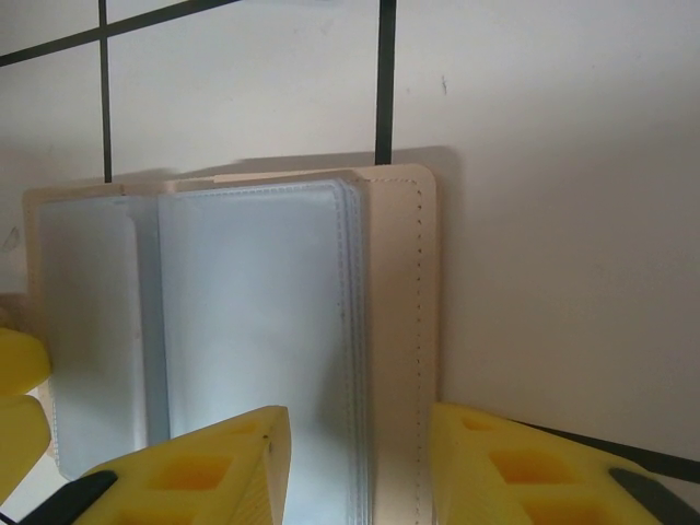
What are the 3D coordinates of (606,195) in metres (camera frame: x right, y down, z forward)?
(0.046, -0.013, 0.076)

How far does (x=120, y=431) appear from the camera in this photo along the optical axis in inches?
5.28

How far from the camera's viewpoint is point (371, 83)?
0.096 m

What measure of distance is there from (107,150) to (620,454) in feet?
0.529

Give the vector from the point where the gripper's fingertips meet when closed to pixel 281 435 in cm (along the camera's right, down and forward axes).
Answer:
(-1.6, -0.1, -0.8)

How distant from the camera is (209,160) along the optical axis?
0.120 metres

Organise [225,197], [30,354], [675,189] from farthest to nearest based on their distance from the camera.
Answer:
[30,354] → [225,197] → [675,189]

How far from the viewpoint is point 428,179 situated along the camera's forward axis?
9.1cm

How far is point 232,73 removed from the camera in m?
0.114

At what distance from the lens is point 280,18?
0.105 metres

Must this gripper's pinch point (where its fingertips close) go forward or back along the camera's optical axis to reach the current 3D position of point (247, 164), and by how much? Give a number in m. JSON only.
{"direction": "forward", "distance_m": 0.021}

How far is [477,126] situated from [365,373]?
0.057m

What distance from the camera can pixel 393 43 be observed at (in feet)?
0.304

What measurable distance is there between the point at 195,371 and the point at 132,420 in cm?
3.2

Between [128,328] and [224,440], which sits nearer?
[224,440]

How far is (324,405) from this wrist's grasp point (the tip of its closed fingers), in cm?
1.1

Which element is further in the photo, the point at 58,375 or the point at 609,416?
the point at 58,375

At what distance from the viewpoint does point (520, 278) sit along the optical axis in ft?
0.277

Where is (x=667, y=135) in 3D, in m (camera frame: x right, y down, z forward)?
(0.053, -0.022, 0.072)

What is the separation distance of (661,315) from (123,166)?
0.148 metres

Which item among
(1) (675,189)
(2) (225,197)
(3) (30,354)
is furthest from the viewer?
(3) (30,354)

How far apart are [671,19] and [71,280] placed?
164 mm

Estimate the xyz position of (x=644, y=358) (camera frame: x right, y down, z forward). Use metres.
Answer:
(0.052, 0.016, 0.076)

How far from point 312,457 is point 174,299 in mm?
57

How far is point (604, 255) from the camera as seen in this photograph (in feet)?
0.254

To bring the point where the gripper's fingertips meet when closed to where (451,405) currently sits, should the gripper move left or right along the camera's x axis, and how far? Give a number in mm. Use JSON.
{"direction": "right", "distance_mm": 18}
